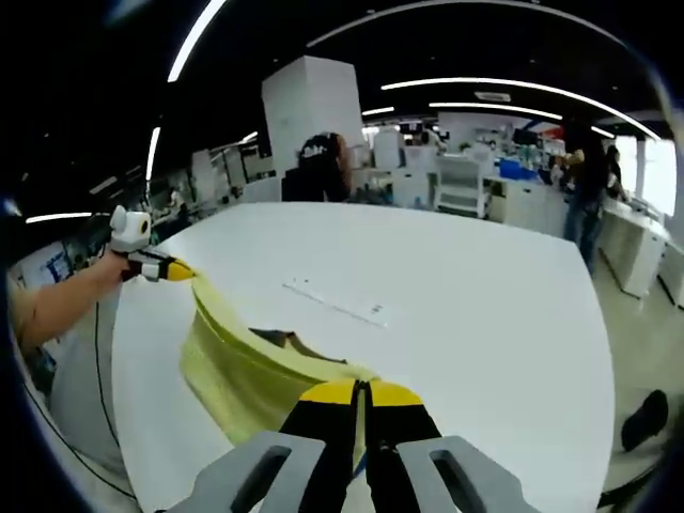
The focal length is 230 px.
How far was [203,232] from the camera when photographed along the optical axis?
3.875 feet

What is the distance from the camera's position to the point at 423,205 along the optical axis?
6.965 ft

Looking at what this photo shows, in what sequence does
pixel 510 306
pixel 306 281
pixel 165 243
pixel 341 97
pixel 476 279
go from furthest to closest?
pixel 341 97 > pixel 165 243 > pixel 306 281 > pixel 476 279 > pixel 510 306

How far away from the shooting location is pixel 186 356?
321 mm

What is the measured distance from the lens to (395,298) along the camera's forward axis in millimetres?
436

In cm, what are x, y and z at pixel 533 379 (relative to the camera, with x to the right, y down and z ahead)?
(25.8, 15.5, 21.8)

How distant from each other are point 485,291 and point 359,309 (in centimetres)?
26.1

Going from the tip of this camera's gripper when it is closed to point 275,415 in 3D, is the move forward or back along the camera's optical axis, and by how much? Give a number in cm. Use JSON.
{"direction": "forward", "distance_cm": 9.1}

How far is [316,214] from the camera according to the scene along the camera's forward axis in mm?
1014

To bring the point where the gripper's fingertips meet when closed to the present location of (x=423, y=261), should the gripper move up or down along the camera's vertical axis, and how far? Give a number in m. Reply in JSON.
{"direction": "up", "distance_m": 0.081}

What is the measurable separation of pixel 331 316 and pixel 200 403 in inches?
11.43

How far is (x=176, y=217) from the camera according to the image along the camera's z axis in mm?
3774

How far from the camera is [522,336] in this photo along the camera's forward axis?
0.291 metres

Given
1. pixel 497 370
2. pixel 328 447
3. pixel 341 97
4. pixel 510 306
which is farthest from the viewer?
pixel 341 97

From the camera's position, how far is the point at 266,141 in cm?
323.0

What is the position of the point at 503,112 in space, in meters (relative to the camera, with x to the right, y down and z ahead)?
(3.649, -3.848, 3.531)

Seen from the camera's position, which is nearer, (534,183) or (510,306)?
(510,306)

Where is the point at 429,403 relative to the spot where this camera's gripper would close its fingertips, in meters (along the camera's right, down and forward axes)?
(0.086, 0.114, 0.116)

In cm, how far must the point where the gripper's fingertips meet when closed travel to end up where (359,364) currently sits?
20.8

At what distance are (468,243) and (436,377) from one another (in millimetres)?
442

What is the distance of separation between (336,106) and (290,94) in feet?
2.318

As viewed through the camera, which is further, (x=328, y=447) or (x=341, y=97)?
(x=341, y=97)

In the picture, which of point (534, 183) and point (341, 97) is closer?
point (534, 183)

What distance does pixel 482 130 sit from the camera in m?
4.146

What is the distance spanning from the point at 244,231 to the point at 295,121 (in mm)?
2522

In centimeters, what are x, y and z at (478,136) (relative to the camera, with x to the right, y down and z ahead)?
(312.2, -337.9, 427.2)

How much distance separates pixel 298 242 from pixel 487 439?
2.417 ft
